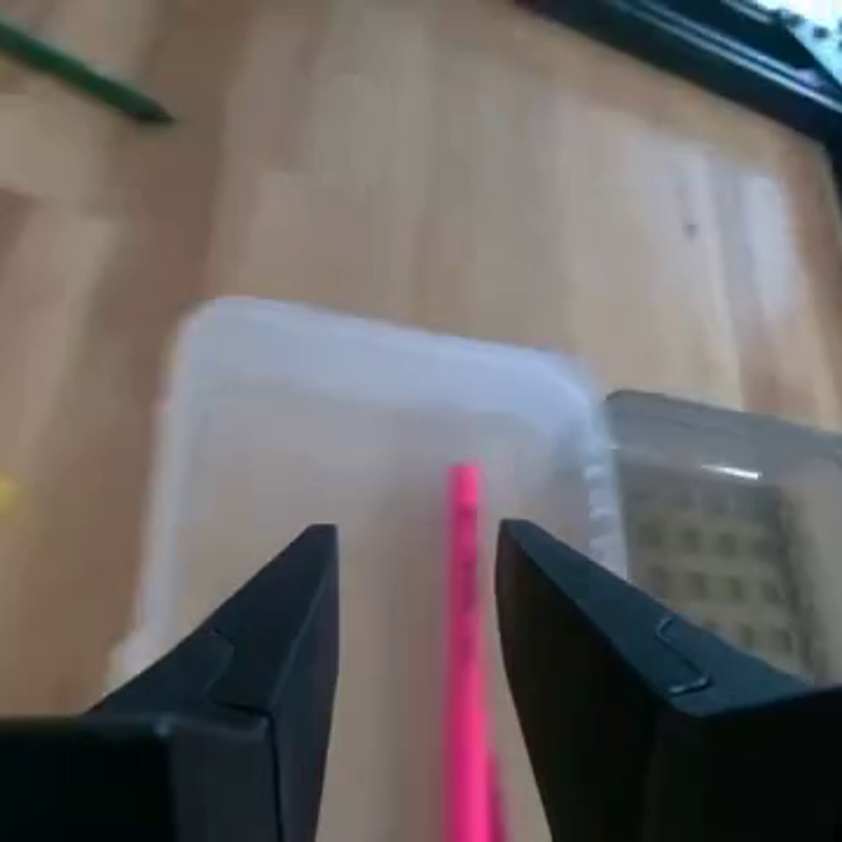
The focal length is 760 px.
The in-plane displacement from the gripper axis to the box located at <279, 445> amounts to 2.9 cm left and 3.3 cm down.
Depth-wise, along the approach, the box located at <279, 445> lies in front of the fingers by 12.1 cm.
